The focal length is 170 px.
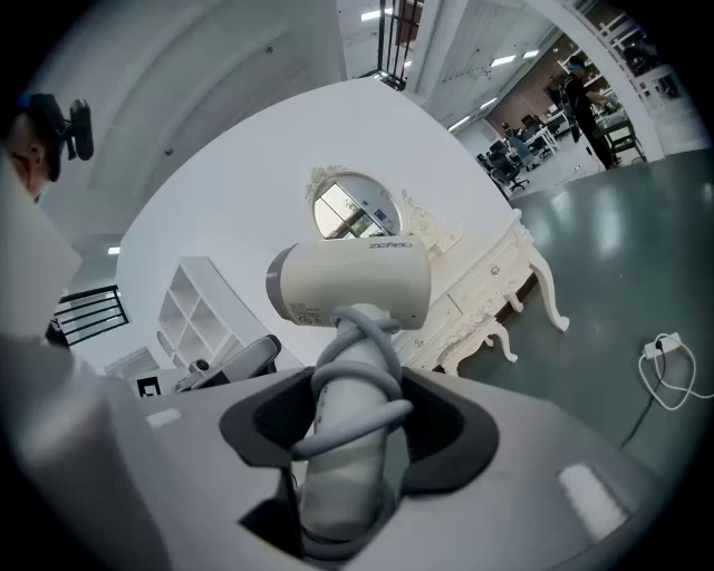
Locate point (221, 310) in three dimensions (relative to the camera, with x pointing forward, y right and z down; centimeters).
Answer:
(85.8, -83.9, 16.2)

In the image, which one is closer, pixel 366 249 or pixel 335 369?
pixel 335 369

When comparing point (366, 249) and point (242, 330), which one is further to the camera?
point (242, 330)

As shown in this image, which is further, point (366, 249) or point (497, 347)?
point (497, 347)

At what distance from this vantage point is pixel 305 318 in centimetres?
10.6

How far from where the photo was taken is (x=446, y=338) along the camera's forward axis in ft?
1.926

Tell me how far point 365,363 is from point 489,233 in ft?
3.996

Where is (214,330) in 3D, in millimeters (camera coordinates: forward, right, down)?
(916, -975, 315)

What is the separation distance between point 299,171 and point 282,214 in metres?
0.277

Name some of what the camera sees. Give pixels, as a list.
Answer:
- grey cord [358, 335]

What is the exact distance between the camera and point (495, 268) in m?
0.523

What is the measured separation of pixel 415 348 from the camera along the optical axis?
0.591 meters

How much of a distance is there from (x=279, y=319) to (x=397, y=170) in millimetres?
1191

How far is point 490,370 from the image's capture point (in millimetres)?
766

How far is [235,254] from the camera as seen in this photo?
98.4cm

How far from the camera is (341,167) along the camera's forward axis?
0.843 m

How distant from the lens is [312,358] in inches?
43.35

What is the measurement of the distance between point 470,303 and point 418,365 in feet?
1.007
